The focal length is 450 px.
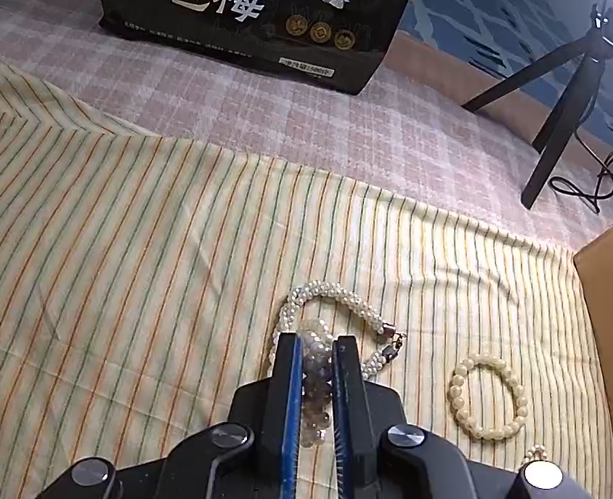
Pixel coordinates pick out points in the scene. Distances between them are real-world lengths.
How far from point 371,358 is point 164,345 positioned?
112 millimetres

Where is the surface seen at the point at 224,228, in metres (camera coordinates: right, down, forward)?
(-0.046, -0.012, 0.250)

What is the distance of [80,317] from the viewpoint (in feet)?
0.631

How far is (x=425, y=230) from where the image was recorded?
31.1 cm

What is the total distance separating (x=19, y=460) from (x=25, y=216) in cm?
12.4

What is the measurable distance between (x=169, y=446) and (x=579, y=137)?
612mm

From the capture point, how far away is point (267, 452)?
3.06 inches

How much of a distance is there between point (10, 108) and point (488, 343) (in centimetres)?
34.6

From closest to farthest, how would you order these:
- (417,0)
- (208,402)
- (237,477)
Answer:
(237,477)
(208,402)
(417,0)

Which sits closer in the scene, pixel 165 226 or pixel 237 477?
pixel 237 477

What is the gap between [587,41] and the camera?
309 millimetres

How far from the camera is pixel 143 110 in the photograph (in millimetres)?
274

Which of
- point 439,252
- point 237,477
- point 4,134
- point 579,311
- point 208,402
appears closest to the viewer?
point 237,477

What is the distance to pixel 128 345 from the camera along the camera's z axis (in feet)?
0.641

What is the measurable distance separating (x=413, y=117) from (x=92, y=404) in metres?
0.343

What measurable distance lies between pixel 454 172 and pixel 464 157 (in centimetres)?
3.1

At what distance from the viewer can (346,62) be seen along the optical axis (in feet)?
1.118

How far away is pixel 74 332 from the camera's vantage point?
18.8 centimetres

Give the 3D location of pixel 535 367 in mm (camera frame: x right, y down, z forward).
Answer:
(161, 85, 279)

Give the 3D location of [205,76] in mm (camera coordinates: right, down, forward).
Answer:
(-76, -130, 313)

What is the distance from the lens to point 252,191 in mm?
270

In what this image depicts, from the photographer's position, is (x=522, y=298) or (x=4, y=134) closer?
(x=4, y=134)

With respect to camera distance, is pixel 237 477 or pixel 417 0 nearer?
pixel 237 477
